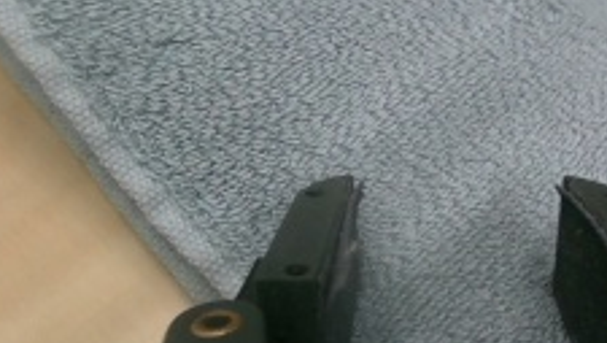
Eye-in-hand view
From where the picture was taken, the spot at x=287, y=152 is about 12.1 centimetres away.
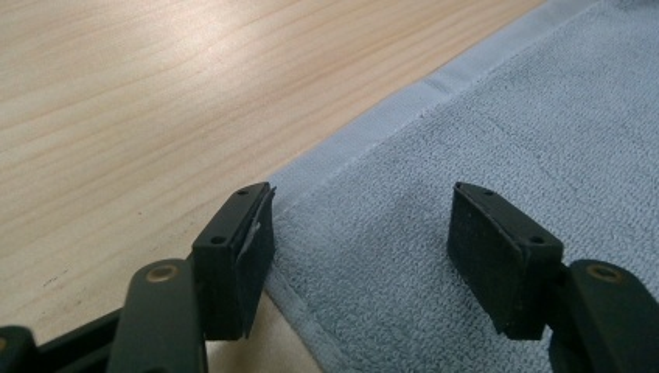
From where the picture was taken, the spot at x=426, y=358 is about 10.0 centimetres away.
